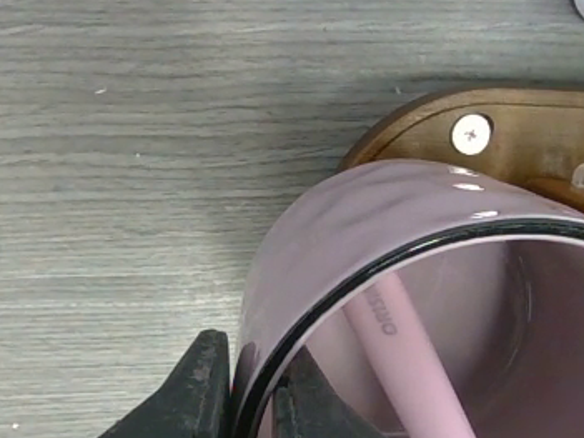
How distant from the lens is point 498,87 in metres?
0.23

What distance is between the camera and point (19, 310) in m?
0.23

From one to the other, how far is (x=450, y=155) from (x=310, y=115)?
1.79 inches

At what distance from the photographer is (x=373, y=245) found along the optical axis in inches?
4.57

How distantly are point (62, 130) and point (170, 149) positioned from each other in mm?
33

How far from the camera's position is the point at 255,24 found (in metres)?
0.22

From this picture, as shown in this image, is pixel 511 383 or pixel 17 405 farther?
pixel 17 405

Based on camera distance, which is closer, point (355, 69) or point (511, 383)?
point (511, 383)

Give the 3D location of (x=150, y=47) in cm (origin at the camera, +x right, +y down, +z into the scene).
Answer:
(-4.2, -5.1, 21.5)

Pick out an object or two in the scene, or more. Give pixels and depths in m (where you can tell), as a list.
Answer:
- mauve mug [371,227]
- toothbrush [416,377]: 0.154 m

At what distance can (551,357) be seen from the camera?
0.17m

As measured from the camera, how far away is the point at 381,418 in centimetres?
16.7

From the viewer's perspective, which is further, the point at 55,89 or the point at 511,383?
the point at 55,89

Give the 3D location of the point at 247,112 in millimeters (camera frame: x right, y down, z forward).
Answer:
(-14, -33, 225)

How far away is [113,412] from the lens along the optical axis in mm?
244

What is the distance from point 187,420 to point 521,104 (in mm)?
157

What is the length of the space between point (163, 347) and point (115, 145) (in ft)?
0.23

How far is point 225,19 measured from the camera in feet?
0.71
